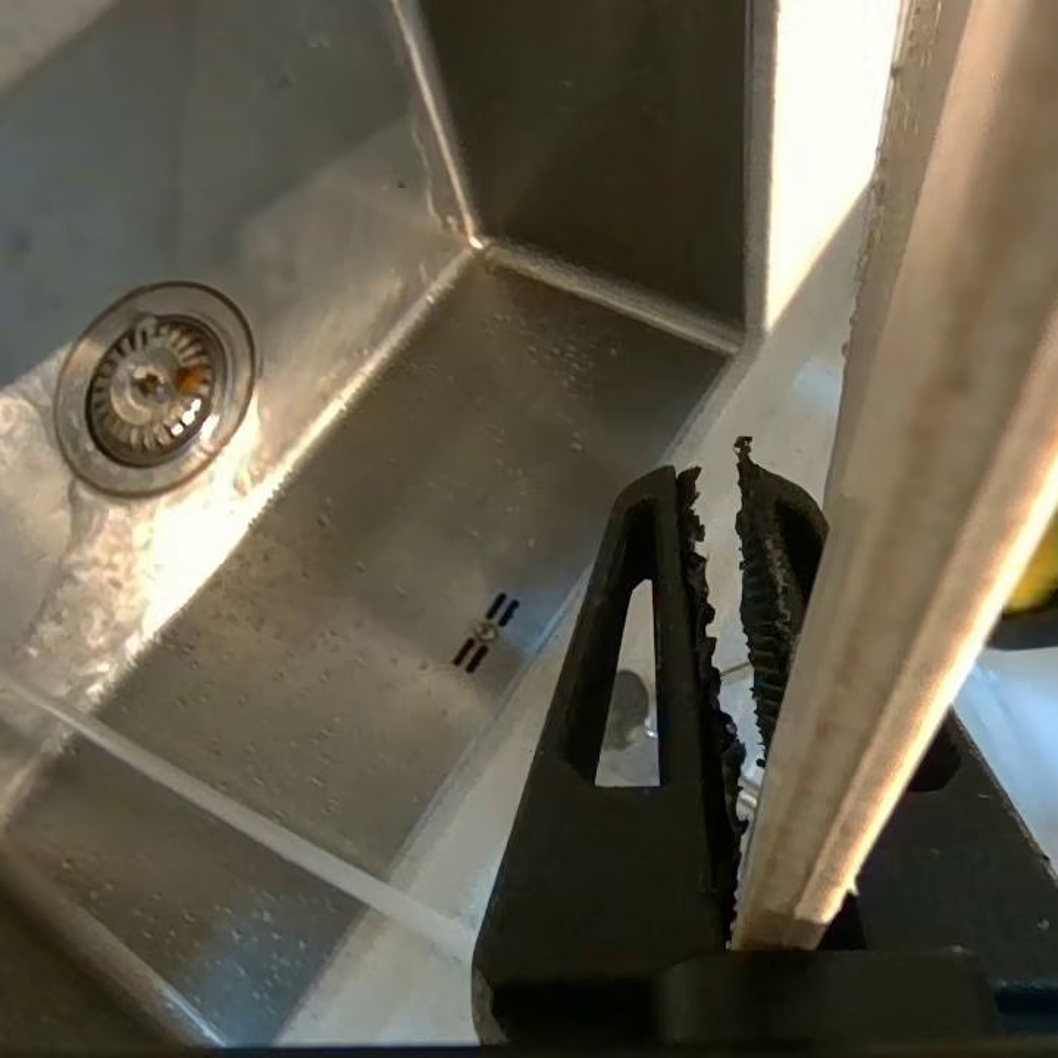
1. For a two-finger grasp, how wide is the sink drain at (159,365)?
114 mm
